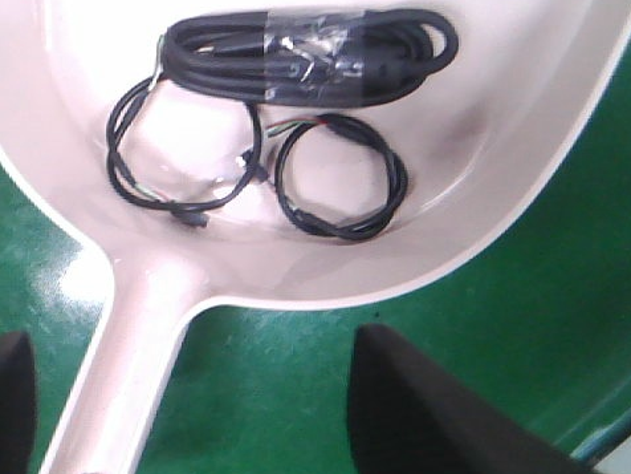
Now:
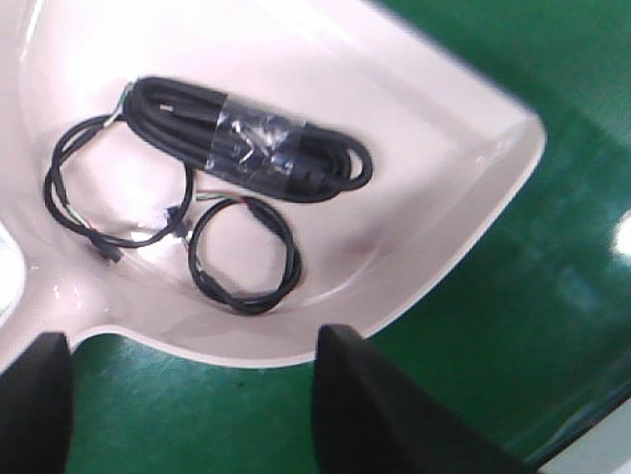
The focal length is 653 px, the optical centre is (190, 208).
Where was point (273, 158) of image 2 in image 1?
[338, 64]
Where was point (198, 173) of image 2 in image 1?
[261, 107]
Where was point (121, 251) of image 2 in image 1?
[206, 214]
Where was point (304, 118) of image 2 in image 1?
[361, 7]
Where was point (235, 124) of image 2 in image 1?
[285, 41]
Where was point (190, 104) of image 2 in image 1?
[230, 36]
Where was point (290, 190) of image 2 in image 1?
[368, 93]
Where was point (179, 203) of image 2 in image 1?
[251, 146]
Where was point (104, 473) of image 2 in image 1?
[261, 439]
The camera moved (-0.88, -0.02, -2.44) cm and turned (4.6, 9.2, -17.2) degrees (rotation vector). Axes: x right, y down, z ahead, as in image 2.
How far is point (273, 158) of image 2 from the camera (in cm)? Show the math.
Match in image 1: (338, 64)
Lens distortion: small
Without the rotation = (338, 64) rotated by (-4.6, -9.2, 17.2) degrees = (258, 153)
Parallax in x = 258 - 273 = -15 px
Pixels from centre = 258 - 190 = 68 px
Depth = (focal length × move right - pixels from centre × move ahead) / parallax = (653 × (-0.88) - 68 × (-2.44)) / (-15) = (-574.64 - (-165.92)) / (-15) = -408.72 / (-15) = 27.2 cm
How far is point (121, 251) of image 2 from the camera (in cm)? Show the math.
Match in image 1: (206, 214)
Lens distortion: small
Without the rotation = (206, 214) rotated by (-4.6, -9.2, 17.2) degrees = (92, 255)
Parallax in x = 92 - 121 = -29 px
Pixels from centre = 92 - 190 = -98 px
Depth = (focal length × move right - pixels from centre × move ahead) / parallax = (653 × (-0.88) - (-98) × (-2.44)) / (-29) = (-574.64 - 239.12) / (-29) = -813.76 / (-29) = 28.1 cm
